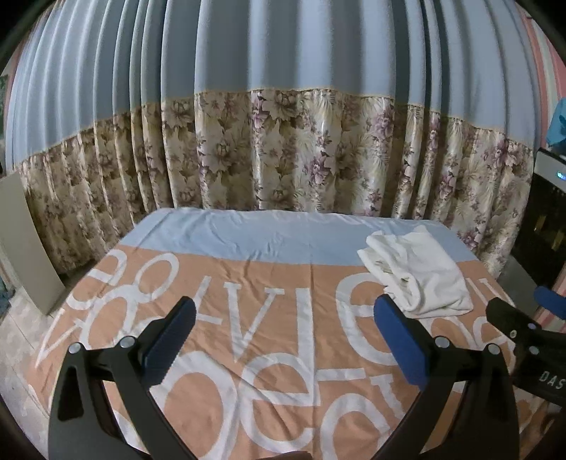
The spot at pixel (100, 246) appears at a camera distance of 110 centimetres.
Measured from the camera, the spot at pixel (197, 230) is 56 centimetres away.
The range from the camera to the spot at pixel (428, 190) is 71 centimetres.
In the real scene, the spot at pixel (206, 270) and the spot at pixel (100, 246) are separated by 128 centimetres, point to point.
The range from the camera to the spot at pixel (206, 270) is 42 centimetres.
